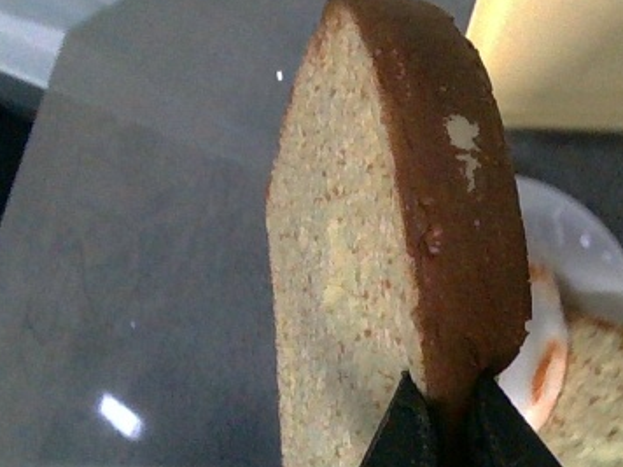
Q1. is the spot at (618, 443) closer than 10 cm to the camera
A1. Nope

Q2. Let me know the depth of the spot at (56, 233).
A2. Roughly 81.9 cm

Q3. How much distance separates the camera from the spot at (182, 341)?
A3. Roughly 53.5 cm

Q4. Of the spot at (223, 48) and the spot at (503, 285), which is a longer way from the camera?
A4. The spot at (223, 48)

Q5. For my depth test, please say which of the spot at (294, 278) and the spot at (23, 165) is the farther object.
A5. The spot at (23, 165)

Q6. How far is the spot at (223, 48) located from the spot at (294, 278)?
A6. Roughly 47.1 cm

